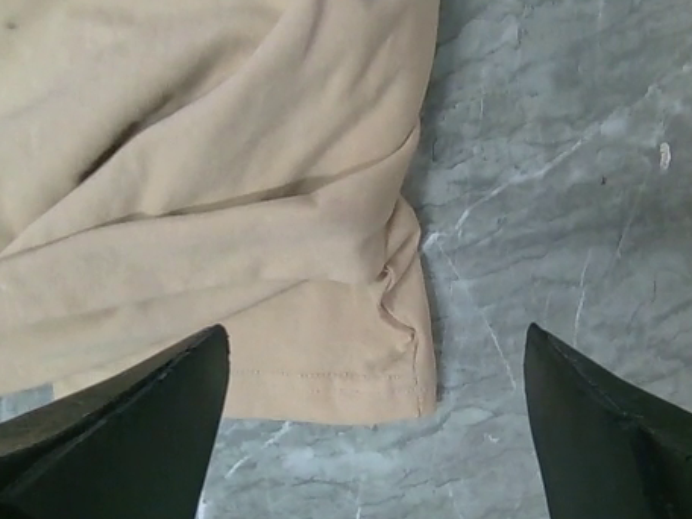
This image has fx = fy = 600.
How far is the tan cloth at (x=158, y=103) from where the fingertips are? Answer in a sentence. The tan cloth at (x=158, y=103) is 116 millimetres away.
